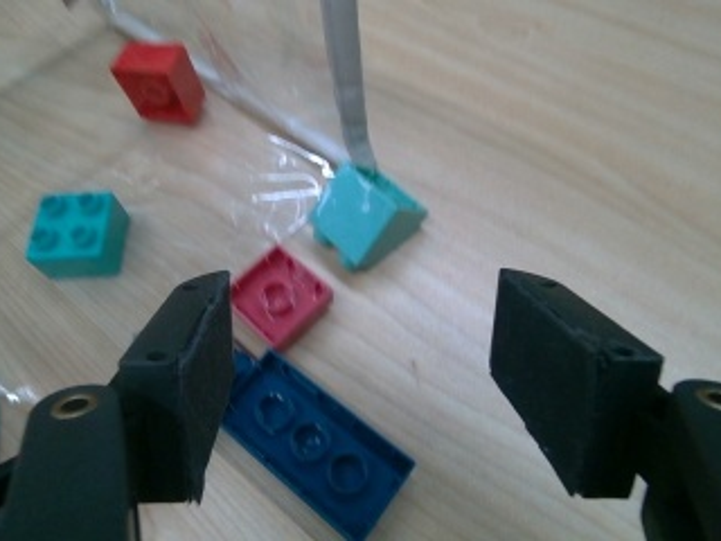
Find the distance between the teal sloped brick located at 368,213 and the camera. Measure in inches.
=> The depth of the teal sloped brick located at 368,213 is 7.4 inches.
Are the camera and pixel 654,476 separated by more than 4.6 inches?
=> no
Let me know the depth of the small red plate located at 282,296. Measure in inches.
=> The z-distance from the camera to the small red plate located at 282,296 is 7.5 inches.
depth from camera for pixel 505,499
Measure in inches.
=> The depth of pixel 505,499 is 6.5 inches.
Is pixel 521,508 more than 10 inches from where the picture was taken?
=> no
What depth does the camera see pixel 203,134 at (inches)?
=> Pixel 203,134 has a depth from the camera of 9.4 inches.
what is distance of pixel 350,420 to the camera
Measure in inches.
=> Pixel 350,420 sits 6.6 inches from the camera.
